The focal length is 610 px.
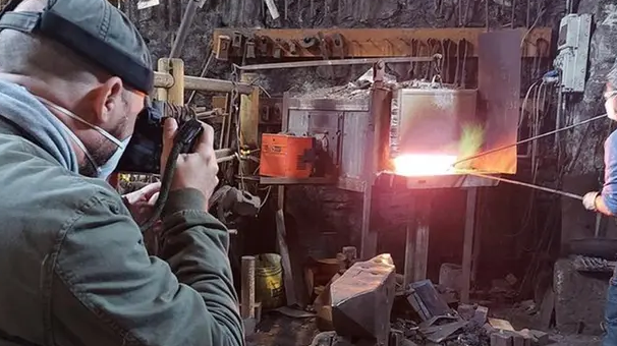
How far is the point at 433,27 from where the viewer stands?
18.8 ft

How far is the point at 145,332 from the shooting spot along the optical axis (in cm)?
83

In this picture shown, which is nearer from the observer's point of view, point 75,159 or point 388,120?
point 75,159

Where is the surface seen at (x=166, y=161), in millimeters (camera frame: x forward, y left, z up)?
(1180, 271, 22)

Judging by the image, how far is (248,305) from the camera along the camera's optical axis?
4455 mm

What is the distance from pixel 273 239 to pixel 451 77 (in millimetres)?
2288

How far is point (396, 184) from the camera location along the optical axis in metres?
4.31

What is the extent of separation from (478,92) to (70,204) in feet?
12.3

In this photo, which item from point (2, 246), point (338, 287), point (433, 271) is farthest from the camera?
point (433, 271)

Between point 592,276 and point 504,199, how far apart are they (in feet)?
4.25

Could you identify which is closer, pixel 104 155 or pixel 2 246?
pixel 2 246

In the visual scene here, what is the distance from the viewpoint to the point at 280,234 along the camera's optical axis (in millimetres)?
5323

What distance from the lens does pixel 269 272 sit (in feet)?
16.8

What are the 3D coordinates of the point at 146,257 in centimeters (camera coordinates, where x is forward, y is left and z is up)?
(88, 23, -12)

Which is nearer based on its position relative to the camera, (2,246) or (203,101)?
(2,246)

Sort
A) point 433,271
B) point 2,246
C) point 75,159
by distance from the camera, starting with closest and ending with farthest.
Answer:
1. point 2,246
2. point 75,159
3. point 433,271

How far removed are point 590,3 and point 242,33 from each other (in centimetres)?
313

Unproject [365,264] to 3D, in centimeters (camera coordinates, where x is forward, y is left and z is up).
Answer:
(287, -27, -43)

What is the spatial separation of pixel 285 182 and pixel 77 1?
11.8ft

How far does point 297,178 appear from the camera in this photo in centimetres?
455

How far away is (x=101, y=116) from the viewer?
3.38 ft

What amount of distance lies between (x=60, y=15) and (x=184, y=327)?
0.50 m

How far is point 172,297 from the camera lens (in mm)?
884
